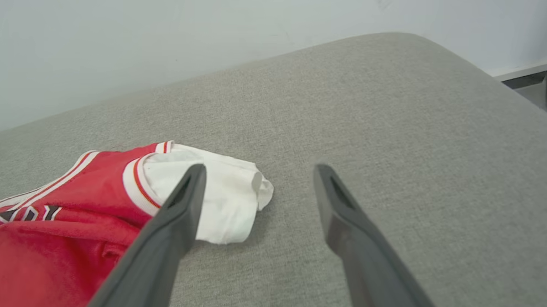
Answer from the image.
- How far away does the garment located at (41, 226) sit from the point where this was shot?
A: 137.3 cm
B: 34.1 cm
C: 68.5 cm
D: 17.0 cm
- D: 17.0 cm
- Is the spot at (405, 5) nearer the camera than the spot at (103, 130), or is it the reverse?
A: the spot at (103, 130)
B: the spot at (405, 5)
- A: the spot at (103, 130)
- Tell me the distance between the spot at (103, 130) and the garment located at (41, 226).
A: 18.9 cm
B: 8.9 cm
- A: 18.9 cm
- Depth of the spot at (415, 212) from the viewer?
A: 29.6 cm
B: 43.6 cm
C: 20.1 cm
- C: 20.1 cm
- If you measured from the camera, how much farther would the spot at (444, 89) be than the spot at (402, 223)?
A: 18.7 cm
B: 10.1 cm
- B: 10.1 cm
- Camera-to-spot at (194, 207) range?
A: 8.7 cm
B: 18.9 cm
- A: 8.7 cm
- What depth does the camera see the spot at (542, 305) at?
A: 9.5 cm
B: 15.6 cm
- B: 15.6 cm
